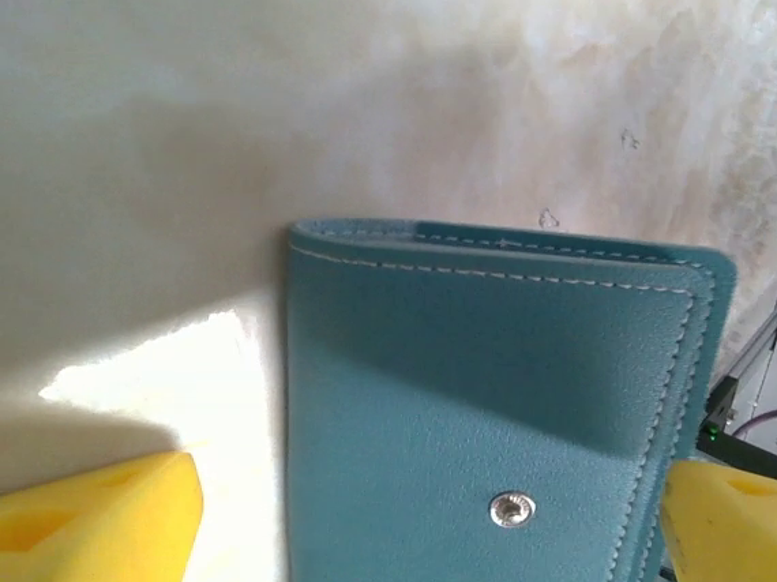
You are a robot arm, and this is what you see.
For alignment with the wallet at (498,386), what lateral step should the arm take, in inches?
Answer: It's 0.5 inches right.
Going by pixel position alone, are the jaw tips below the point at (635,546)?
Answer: No.
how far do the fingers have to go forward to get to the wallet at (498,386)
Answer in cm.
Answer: The wallet at (498,386) is 0.8 centimetres ahead.
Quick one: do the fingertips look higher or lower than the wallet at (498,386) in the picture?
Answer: The fingertips are lower in the picture.
